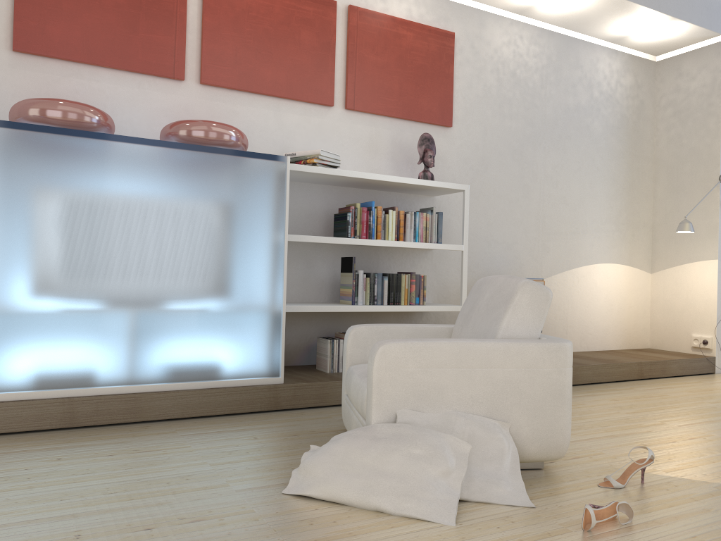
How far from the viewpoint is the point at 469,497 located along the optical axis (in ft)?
7.69

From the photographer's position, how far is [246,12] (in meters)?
4.36

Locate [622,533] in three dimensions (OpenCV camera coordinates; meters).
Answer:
(0.87, 0.88, 2.09)

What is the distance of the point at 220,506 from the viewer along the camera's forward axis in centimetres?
223

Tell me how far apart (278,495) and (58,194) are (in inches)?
77.1

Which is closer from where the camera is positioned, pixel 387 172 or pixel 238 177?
pixel 238 177

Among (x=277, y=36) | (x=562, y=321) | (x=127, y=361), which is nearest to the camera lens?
(x=127, y=361)

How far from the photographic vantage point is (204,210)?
3585 millimetres

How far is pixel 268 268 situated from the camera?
3.78 meters

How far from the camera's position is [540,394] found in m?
2.65

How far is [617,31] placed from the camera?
5.95 meters

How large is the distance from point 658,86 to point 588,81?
102cm

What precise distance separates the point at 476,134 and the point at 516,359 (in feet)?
10.5

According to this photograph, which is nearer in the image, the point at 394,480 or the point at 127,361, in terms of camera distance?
the point at 394,480

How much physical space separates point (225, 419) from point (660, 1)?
508 cm

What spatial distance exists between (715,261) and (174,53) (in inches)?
203

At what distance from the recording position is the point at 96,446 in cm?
293

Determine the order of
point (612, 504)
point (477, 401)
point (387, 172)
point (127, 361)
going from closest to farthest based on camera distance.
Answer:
point (612, 504) → point (477, 401) → point (127, 361) → point (387, 172)

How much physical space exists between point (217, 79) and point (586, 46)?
3760mm

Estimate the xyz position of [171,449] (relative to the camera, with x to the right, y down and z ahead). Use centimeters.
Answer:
(-88, 84, 292)

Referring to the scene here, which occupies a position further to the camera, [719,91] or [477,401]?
[719,91]

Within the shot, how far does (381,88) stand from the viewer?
490 centimetres

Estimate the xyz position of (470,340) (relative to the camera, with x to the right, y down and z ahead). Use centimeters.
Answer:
(46, 29, 262)
